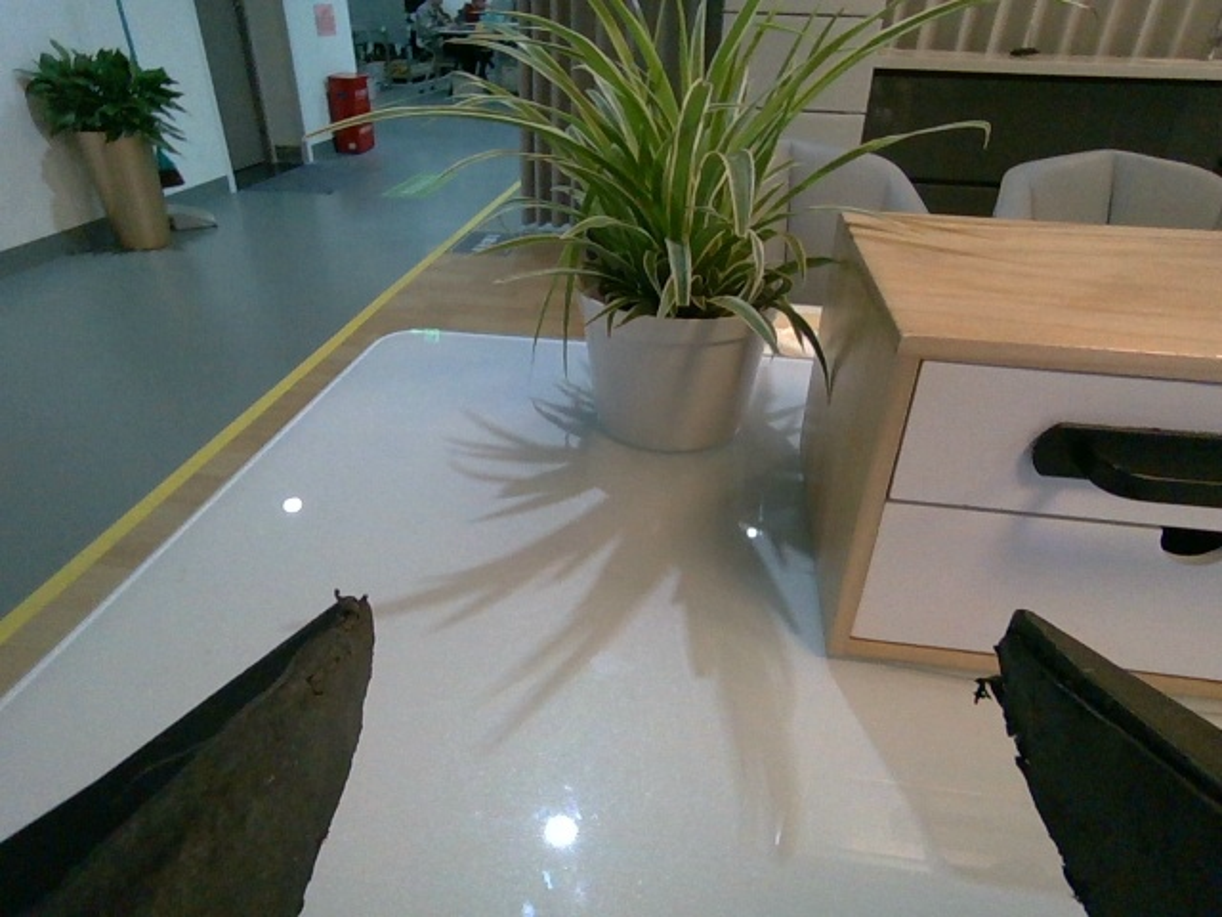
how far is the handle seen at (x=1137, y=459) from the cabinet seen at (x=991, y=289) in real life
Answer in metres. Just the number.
0.124
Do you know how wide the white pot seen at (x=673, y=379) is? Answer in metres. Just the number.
0.146
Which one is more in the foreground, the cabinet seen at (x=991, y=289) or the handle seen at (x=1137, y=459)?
handle
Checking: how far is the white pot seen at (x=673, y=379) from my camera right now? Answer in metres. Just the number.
0.626
